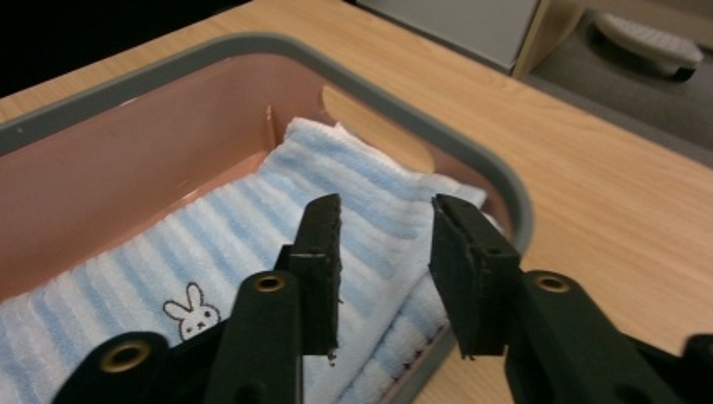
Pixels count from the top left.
(1) Quick one: depth of the point at (126, 36), in centimeters?
Solution: 120.3 centimetres
(2) Which is further into the scene, the point at (565, 292) or the point at (454, 192)?
Solution: the point at (454, 192)
(3) Could you tell me how far apart the point at (454, 192) and the point at (202, 106) really are, in centimeters?
Solution: 15.2 centimetres
(4) In this picture, how far from the camera is the point at (379, 157), in centimeters?
Solution: 19.2 centimetres
(5) Give me the direct distance from the point at (56, 295) to the point at (379, 157). (in centimeters)
Solution: 17.7 centimetres
(6) depth from camera for the point at (202, 106)
(in centimeters)
Solution: 21.4 centimetres
(7) the depth at the point at (179, 231), in centimeters?
Solution: 20.0 centimetres
